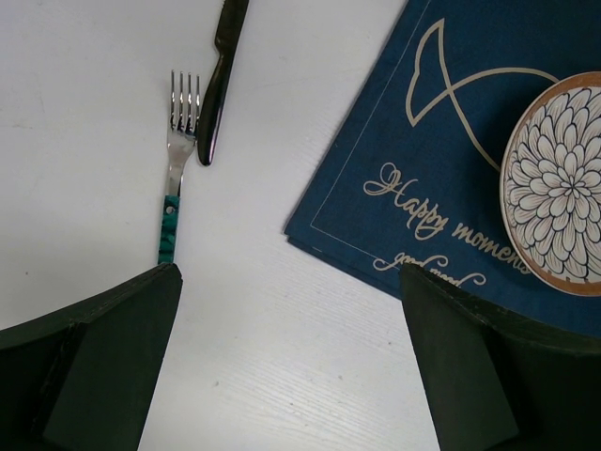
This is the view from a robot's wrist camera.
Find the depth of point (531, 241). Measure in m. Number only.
0.352

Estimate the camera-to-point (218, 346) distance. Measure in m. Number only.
0.324

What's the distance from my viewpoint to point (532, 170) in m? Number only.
0.353

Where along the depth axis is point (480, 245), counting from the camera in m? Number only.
0.356

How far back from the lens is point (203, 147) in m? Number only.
0.309

